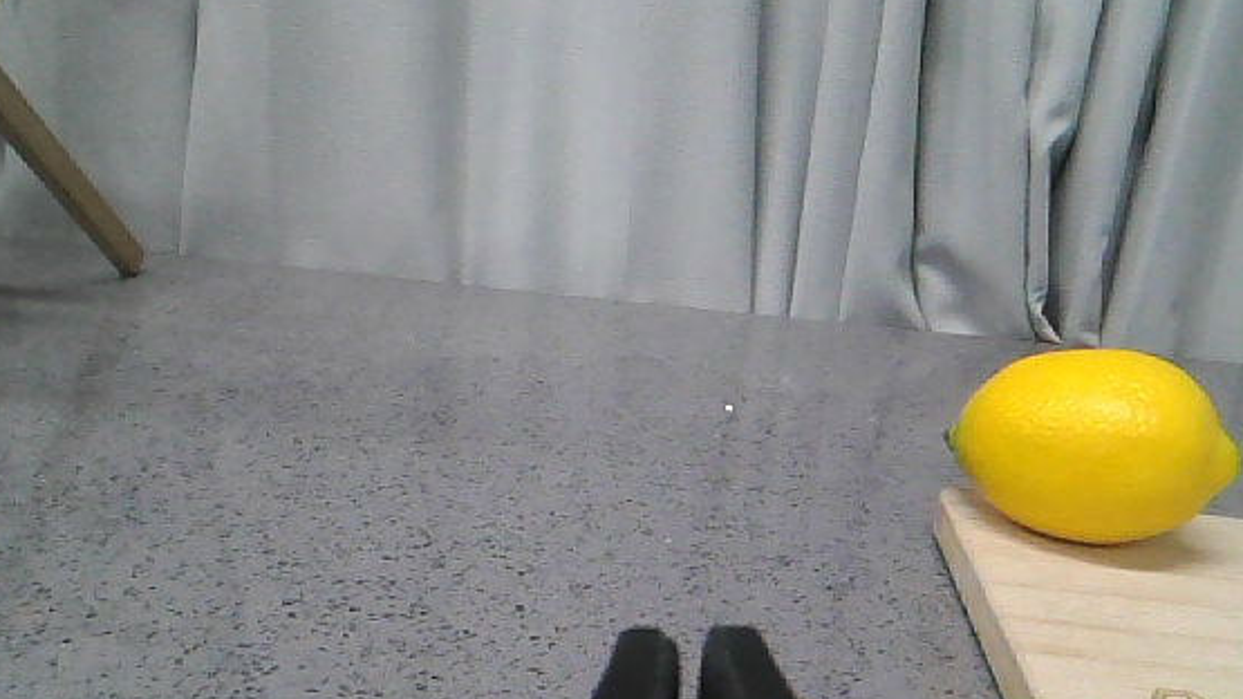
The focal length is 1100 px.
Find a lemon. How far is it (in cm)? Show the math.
Pixel: (1094, 446)
Edges: (998, 510), (1195, 378)
Apparent span = sqrt((1195 - 998)**2 + (510 - 378)**2) = 237 px
Physical span ~ 7.7 cm
Depth = focal length * physical span / apparent span = 1100 * 7.7 / 237 = 35.7 cm
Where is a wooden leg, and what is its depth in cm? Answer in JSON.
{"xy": [52, 171], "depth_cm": 57.1}
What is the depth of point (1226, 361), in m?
0.741
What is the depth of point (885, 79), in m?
0.677
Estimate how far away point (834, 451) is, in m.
0.505
